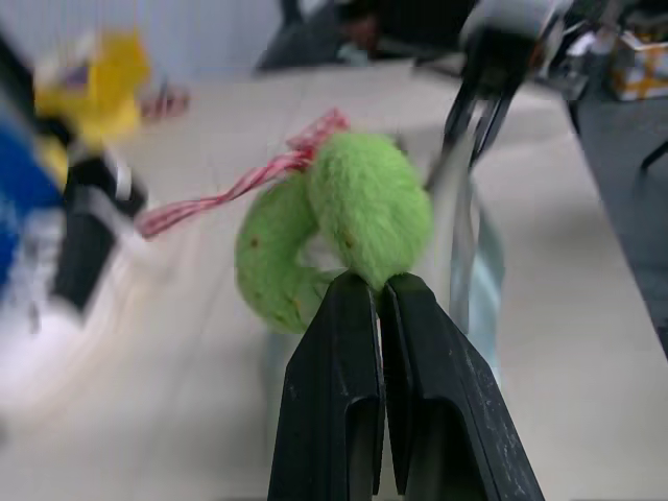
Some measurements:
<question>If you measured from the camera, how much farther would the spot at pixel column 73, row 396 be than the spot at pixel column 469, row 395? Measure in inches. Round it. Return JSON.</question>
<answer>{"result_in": 11}</answer>
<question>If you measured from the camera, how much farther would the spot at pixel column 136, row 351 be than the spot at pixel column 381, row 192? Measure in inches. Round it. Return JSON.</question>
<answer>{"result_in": 11}</answer>
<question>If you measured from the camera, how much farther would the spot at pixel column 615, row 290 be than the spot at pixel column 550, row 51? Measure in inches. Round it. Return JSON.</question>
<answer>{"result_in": 3}</answer>
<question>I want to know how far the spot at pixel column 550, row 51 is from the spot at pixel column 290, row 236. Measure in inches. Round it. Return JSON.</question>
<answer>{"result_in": 9}</answer>
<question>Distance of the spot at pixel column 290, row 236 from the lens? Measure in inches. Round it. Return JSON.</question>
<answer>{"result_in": 5}</answer>
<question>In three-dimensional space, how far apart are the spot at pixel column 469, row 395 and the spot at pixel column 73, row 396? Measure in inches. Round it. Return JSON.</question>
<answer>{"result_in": 16}</answer>
